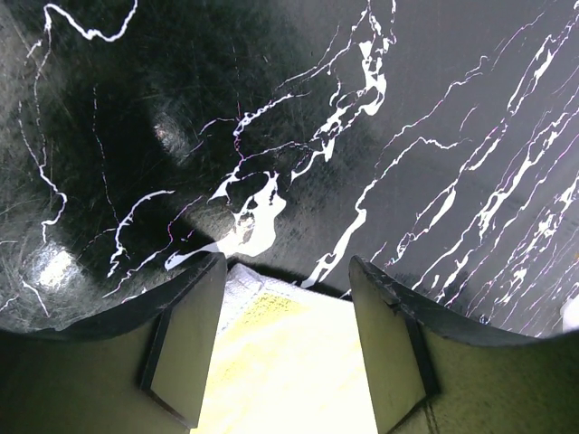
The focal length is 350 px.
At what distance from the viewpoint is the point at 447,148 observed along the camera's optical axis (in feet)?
0.645

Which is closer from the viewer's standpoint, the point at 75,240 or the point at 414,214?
the point at 75,240

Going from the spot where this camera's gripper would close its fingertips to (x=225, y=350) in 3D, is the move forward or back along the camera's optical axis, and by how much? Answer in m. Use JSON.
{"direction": "forward", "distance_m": 0.024}

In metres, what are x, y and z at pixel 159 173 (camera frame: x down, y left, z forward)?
(-0.017, 0.046, 0.123)

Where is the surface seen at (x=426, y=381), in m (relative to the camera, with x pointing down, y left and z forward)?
(0.032, -0.027, 0.069)

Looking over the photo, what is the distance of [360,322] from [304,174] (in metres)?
0.066

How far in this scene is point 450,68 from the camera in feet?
0.562

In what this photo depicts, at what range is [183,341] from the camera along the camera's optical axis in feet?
0.307

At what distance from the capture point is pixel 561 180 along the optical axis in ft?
0.950

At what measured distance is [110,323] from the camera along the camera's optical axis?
75 millimetres

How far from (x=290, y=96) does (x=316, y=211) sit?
0.056 metres

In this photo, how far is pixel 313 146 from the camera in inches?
5.93

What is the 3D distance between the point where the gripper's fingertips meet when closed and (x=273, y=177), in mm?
38

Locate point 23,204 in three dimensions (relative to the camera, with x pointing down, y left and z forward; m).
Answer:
(-0.005, 0.082, 0.107)

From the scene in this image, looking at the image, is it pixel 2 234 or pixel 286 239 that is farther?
pixel 286 239

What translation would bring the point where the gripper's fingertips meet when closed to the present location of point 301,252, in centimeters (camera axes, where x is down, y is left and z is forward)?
(-0.3, -0.7, 2.6)

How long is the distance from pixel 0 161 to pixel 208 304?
75 mm

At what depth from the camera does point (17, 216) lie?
0.352ft

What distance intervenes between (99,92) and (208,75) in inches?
1.33

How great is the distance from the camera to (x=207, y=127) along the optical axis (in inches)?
4.90

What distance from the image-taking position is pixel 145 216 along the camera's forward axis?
0.127 meters

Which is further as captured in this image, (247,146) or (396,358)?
(247,146)

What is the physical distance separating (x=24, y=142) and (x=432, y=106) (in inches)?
6.69

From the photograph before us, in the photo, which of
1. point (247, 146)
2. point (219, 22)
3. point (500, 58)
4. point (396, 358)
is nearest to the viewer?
point (396, 358)

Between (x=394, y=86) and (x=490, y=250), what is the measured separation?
187 millimetres

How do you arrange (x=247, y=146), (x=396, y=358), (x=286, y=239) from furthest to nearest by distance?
(x=286, y=239), (x=247, y=146), (x=396, y=358)

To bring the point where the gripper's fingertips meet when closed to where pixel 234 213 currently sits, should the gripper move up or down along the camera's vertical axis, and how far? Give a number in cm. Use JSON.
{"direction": "up", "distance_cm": 2.2}
